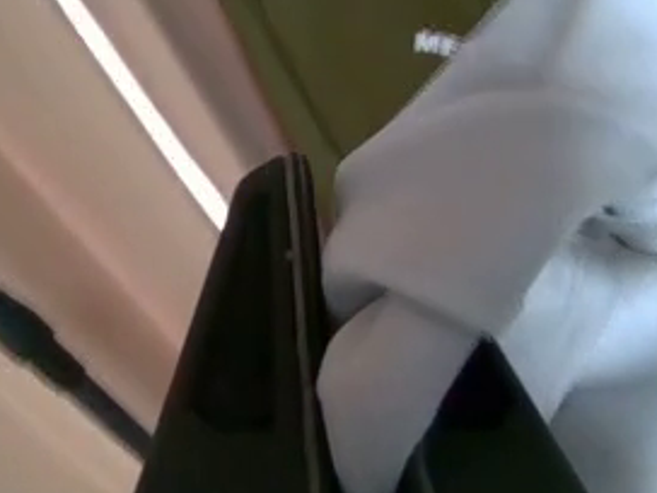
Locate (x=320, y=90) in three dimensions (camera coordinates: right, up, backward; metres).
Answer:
(-0.008, 0.135, -0.679)

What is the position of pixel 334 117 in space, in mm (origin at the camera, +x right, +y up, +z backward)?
(4, 115, -697)

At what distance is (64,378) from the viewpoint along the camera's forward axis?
0.53 metres

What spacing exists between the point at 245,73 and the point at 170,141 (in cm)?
9.6

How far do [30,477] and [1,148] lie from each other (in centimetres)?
38.8

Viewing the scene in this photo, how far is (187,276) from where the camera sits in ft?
2.38

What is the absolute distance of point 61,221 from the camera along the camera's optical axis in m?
0.63

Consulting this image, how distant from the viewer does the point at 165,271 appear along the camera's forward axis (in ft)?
2.34

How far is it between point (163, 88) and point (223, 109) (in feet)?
0.21

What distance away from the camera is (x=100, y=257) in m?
0.67

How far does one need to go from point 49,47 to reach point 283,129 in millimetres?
263

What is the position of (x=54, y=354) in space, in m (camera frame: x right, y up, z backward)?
(-0.185, -0.072, -0.522)

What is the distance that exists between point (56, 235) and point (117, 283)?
0.08 m

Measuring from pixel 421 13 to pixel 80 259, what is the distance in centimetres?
34.4

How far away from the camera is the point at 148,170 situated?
0.63 m

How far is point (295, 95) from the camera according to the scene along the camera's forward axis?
2.294ft

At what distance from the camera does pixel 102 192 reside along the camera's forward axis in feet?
2.05

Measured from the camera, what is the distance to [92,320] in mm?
718
